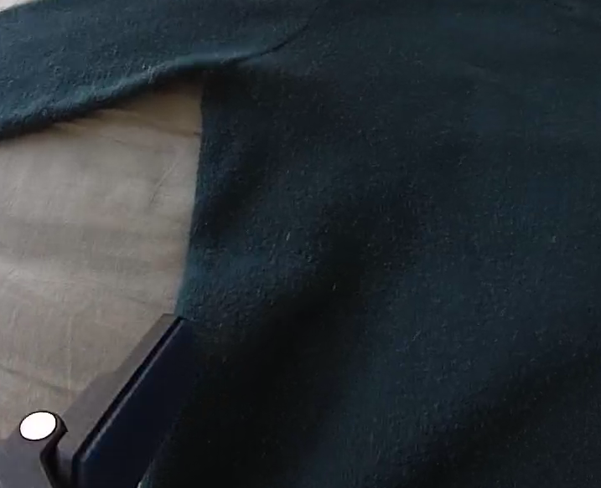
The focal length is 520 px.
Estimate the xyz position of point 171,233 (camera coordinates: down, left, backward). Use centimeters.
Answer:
(-0.3, 5.7, -22.3)

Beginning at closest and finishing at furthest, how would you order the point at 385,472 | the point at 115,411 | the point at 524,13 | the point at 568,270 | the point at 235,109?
the point at 115,411 → the point at 385,472 → the point at 568,270 → the point at 235,109 → the point at 524,13

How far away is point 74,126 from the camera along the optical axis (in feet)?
0.83

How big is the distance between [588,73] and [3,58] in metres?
0.38

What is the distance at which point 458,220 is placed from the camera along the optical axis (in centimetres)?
22.7

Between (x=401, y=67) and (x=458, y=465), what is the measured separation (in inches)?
8.33

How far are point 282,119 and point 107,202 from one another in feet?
0.32

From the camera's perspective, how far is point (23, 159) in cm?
24.4

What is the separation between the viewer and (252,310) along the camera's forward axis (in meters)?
0.20

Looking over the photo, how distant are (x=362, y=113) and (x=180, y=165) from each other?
9.6 cm

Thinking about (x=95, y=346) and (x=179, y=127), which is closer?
(x=95, y=346)

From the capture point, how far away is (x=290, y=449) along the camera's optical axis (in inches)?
7.05

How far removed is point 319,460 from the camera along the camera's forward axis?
0.18 m

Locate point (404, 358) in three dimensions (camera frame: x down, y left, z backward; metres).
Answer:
(0.046, -0.039, -0.195)

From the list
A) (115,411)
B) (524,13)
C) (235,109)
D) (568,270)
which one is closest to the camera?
(115,411)

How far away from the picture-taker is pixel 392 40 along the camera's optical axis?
28.8cm

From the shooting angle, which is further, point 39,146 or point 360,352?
point 39,146

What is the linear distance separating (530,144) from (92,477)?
0.830 feet

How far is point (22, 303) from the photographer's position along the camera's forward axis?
0.673ft

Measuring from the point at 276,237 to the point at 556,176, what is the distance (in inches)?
5.74

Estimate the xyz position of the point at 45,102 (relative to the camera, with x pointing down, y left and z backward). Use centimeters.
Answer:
(-7.2, 14.7, -25.8)

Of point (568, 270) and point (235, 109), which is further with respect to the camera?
point (235, 109)

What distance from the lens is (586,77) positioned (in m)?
0.28
